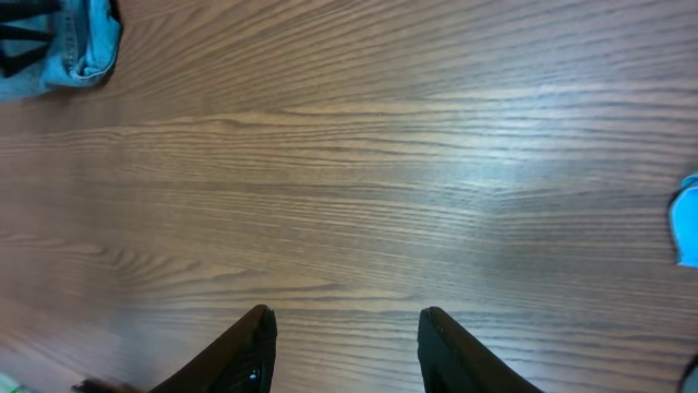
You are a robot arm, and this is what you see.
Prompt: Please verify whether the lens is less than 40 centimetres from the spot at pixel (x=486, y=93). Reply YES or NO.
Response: YES

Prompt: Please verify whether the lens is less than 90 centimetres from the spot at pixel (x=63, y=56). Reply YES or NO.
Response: YES

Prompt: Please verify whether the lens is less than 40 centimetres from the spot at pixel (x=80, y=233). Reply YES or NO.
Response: NO

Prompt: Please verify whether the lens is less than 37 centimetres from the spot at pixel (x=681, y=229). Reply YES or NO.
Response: YES

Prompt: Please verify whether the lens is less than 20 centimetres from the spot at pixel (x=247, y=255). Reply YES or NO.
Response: NO

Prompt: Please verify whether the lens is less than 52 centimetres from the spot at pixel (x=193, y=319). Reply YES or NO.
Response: YES

